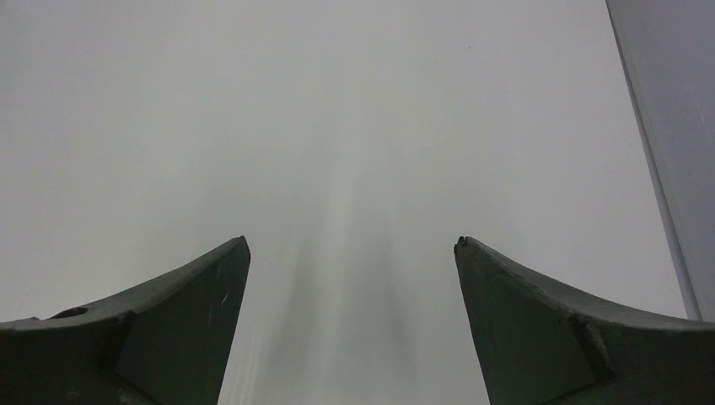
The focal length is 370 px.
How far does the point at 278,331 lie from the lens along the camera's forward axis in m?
0.206

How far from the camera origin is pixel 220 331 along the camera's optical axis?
117 mm

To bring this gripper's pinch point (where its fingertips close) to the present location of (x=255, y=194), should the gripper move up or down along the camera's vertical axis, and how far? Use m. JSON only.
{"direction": "up", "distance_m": 0.023}

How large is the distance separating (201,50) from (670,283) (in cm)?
39.9

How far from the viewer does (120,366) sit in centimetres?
6.8

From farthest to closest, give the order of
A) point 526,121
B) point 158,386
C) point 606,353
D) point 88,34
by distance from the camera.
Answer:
1. point 526,121
2. point 88,34
3. point 158,386
4. point 606,353

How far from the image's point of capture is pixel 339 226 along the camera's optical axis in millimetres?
238

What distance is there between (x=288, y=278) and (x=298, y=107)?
12.5 cm

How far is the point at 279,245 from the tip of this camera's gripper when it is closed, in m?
0.089

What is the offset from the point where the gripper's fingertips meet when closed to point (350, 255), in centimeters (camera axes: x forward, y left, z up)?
(8.3, 0.2, -1.6)

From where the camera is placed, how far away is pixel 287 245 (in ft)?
0.743

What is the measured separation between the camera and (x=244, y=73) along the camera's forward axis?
269 mm

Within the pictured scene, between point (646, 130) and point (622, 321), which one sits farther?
point (646, 130)

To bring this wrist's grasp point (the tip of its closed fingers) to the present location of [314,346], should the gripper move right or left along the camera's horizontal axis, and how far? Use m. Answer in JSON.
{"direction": "left", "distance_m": 0.022}

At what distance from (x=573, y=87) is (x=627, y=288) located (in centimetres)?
19.0

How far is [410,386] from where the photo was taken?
0.210 m

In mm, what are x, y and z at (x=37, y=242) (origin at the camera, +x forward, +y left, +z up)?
(196, 173, -21)

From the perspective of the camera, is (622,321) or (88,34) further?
(88,34)

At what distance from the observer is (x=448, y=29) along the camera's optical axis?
0.337 meters

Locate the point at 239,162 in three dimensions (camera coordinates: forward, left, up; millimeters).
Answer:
(241, 77, 27)

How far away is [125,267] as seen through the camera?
0.659 feet

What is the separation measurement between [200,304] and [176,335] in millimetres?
14

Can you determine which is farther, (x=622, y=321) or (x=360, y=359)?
(x=360, y=359)

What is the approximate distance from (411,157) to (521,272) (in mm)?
177

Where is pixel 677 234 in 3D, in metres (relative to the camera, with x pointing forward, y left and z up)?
(0.327, -0.291, -0.027)

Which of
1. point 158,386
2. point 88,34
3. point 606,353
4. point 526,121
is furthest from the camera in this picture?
point 526,121

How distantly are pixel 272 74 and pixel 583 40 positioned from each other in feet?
1.073
